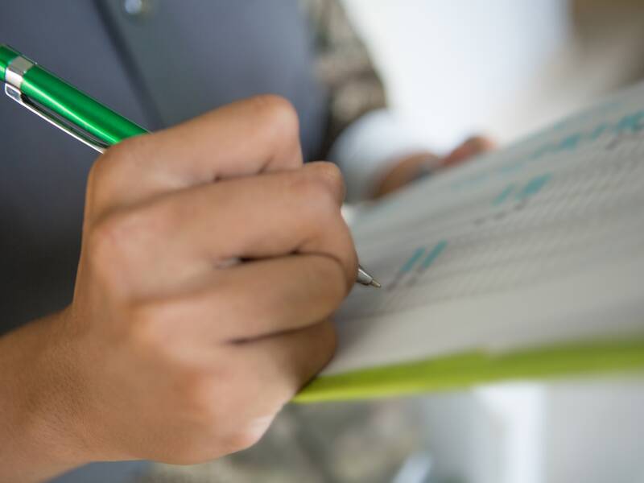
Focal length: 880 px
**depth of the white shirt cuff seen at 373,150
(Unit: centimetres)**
41.3 centimetres

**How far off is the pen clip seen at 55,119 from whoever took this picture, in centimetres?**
22.8 centimetres

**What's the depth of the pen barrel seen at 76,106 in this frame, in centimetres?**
21.8 centimetres

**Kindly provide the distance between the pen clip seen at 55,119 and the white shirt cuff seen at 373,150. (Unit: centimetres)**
20.7 centimetres

